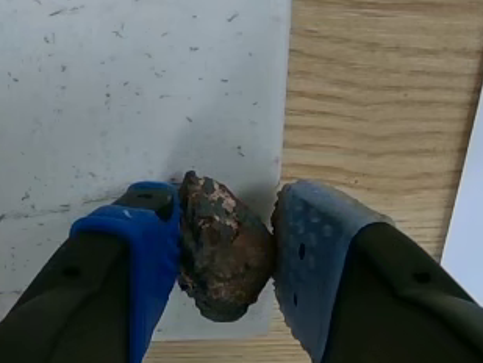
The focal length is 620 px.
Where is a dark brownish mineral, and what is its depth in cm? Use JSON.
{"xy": [227, 244], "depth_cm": 12.8}
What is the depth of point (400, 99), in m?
0.12
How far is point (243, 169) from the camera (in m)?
0.12
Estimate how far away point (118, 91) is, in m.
0.11
